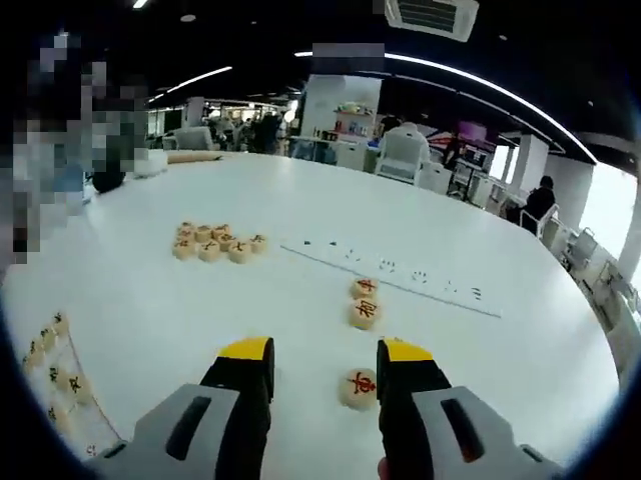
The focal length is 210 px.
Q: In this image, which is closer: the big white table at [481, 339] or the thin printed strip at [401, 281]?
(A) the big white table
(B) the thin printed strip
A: A
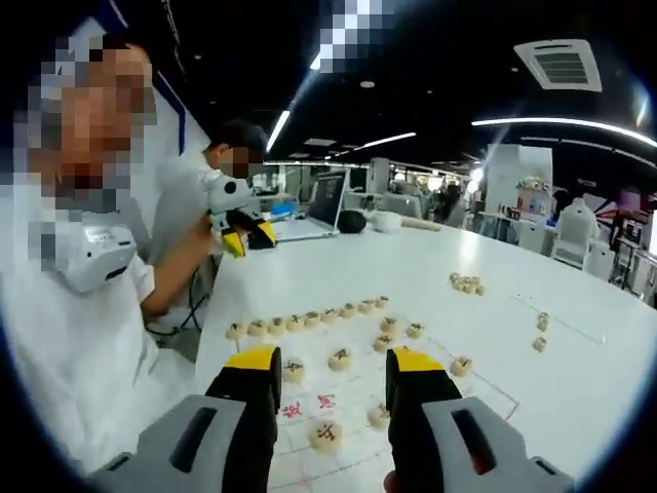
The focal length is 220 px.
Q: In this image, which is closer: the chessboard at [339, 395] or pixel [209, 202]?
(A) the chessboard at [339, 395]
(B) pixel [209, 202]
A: A
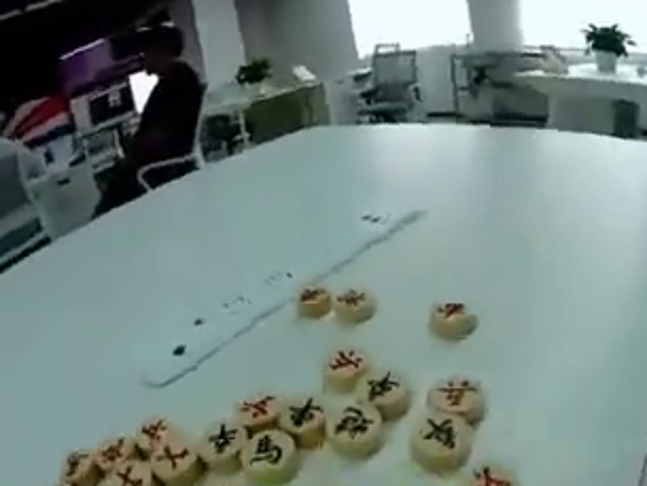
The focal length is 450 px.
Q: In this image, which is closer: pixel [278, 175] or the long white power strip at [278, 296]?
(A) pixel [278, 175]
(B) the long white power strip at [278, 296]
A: B
